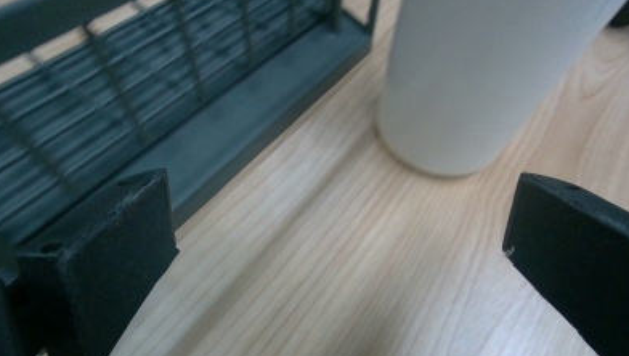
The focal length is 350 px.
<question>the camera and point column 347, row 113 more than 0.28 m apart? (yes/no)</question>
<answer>no</answer>
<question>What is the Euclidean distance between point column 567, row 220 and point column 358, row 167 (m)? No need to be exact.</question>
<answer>0.11</answer>
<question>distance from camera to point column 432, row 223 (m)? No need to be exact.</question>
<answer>0.16</answer>
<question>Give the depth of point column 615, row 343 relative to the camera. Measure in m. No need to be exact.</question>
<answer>0.07</answer>
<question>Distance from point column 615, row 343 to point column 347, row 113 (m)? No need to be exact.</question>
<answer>0.15</answer>
